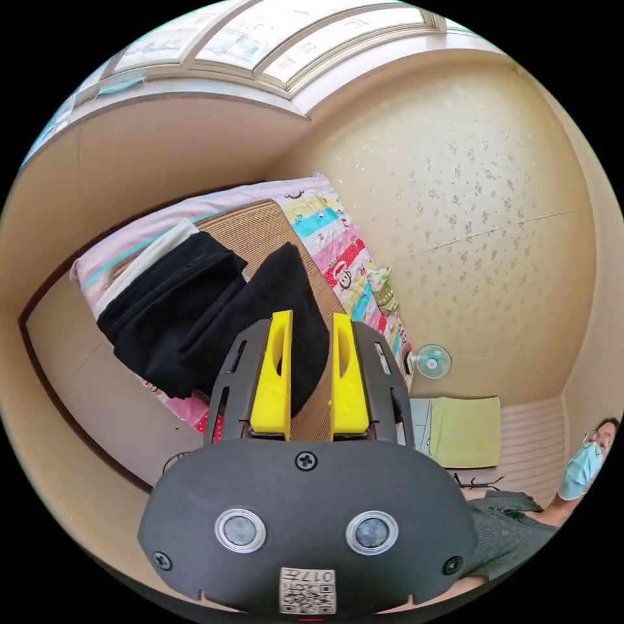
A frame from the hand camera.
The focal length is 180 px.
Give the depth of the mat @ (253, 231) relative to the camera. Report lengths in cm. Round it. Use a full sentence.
The mat @ (253, 231) lies at roughly 66 cm from the camera.
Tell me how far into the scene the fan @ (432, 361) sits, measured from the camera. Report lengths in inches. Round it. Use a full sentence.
From the lens, the fan @ (432, 361) is about 60 in away.
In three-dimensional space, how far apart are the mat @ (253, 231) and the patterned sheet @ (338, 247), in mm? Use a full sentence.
The estimated distance from the patterned sheet @ (338, 247) to the mat @ (253, 231) is 626 mm.
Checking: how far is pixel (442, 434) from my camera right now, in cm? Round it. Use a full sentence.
From where the picture was taken, pixel (442, 434) is about 172 cm away.
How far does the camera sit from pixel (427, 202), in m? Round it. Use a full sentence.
The range from the camera to pixel (427, 202) is 1.01 m.
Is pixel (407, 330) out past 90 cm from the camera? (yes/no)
yes
